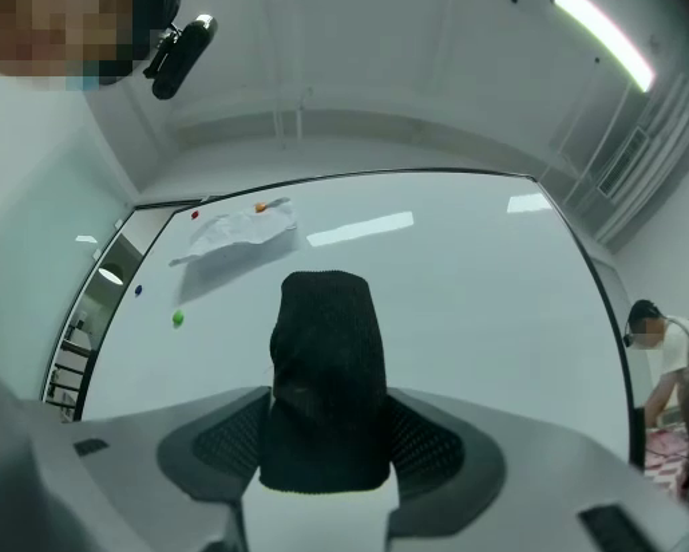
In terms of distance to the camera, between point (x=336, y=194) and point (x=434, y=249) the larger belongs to point (x=336, y=194).
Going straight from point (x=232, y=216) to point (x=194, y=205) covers 29cm.
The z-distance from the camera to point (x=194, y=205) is 61cm.
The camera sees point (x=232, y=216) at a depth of 49cm.
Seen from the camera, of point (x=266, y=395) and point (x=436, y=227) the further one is point (x=436, y=227).
